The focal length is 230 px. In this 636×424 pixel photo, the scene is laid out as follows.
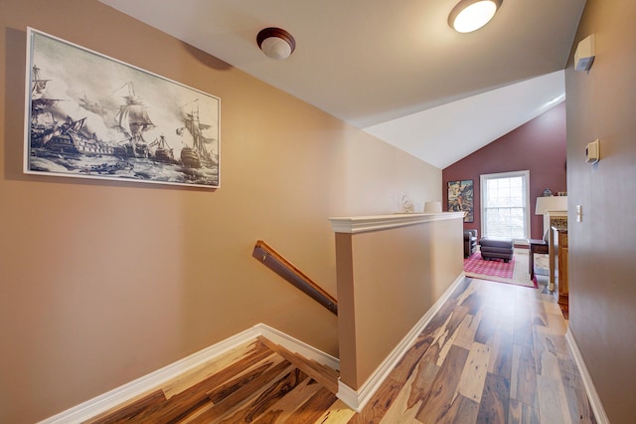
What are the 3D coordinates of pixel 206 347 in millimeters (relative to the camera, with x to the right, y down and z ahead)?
(-811, 984, 1668)

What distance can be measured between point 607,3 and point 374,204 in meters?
2.83

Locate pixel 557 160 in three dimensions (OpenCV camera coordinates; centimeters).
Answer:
(590, -126, 565)

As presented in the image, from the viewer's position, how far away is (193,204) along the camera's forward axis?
5.27 feet

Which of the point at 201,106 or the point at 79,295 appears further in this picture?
the point at 201,106

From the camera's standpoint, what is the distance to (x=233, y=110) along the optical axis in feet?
6.00

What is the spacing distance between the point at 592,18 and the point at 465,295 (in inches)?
109

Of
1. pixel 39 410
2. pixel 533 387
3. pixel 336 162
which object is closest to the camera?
pixel 39 410

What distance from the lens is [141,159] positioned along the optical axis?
1372 millimetres

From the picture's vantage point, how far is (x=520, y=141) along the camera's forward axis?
6.14 m

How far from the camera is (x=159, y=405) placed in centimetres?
128

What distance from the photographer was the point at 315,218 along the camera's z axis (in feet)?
8.39

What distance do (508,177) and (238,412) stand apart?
7.95 m

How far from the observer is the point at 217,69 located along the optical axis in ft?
5.71

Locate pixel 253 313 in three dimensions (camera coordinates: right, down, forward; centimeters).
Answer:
(-55, 87, 197)

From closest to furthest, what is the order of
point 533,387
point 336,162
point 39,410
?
point 39,410, point 533,387, point 336,162

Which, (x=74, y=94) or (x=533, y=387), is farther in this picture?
(x=533, y=387)

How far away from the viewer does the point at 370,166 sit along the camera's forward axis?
3613 millimetres

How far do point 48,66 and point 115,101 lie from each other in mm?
255

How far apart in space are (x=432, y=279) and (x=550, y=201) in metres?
2.74

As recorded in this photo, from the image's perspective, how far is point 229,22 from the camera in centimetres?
143

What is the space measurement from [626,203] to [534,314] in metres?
2.05
